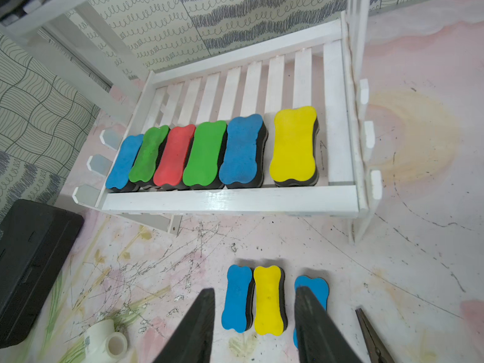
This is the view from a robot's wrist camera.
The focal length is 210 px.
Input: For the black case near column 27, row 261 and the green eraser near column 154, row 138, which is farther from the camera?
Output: the black case
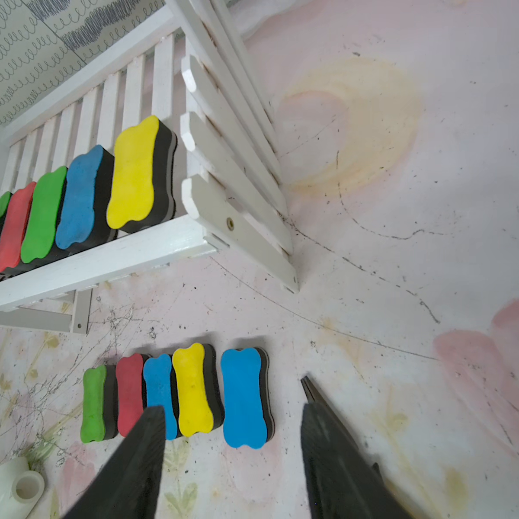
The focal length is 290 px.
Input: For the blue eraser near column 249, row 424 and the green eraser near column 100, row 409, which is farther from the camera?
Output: the green eraser
